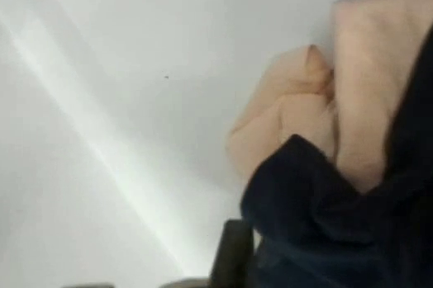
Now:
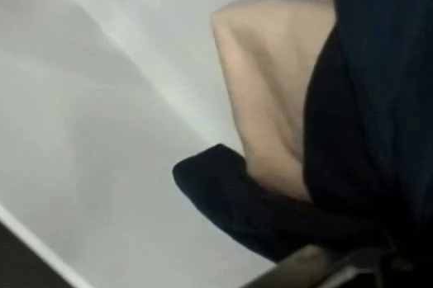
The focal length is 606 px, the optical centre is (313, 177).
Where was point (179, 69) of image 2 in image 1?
[101, 99]
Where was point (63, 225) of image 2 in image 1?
out of view
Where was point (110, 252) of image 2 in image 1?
out of view
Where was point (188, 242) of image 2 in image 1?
out of view
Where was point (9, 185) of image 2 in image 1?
out of view
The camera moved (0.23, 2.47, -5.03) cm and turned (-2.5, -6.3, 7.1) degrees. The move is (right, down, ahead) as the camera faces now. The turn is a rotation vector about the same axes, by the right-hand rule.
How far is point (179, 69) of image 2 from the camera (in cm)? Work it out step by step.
In image 1: (101, 99)
Lens distortion: small
Corrected for the turn = (101, 99) rotated by (2.5, 6.3, -7.1) degrees = (163, 97)
Shift in y = 97 - 69 = 28 px
Pixels from centre = 97 - 177 = -80 px
Depth = (focal length * move down - pixels from centre * move ahead) / shift = (606 * 2.47 - (-80) * (-5.03)) / 28 = (1496.82 - 402.4) / 28 = 1094.42 / 28 = 39.1 cm
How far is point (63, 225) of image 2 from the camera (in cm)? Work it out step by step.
In image 1: out of view, so can't triangulate
Depth by eye ~ 28.8 cm
